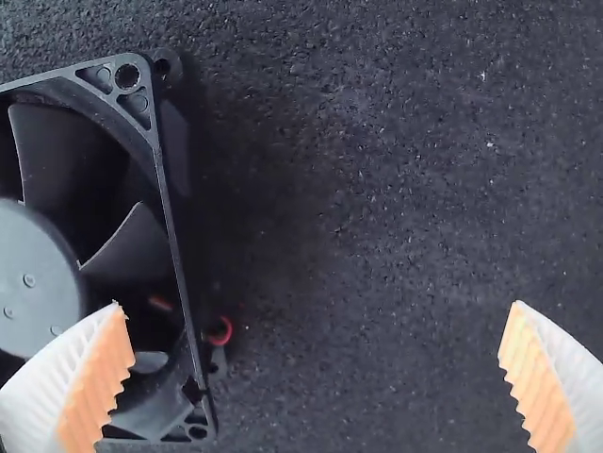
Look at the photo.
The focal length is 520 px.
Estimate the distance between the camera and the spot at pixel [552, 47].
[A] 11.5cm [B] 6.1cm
[A]
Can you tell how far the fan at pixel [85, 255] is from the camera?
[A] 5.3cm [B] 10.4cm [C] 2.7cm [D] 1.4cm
[B]
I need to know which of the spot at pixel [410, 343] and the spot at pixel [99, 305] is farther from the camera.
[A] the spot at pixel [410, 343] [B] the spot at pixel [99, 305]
[A]
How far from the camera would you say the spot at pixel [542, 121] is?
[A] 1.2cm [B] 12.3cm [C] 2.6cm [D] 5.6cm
[B]
